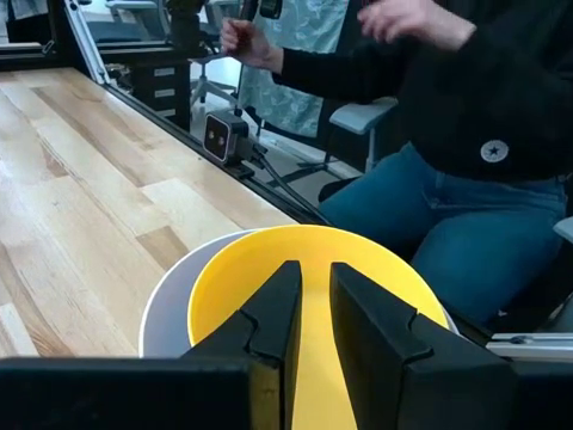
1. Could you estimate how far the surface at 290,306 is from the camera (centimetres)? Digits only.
7.6
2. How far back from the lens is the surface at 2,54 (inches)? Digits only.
25.5
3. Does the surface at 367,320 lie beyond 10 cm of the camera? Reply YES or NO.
NO.
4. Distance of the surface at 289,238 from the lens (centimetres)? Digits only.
22.6
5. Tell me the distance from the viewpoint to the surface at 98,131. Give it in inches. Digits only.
19.2
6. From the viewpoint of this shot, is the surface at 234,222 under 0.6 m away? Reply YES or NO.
YES.
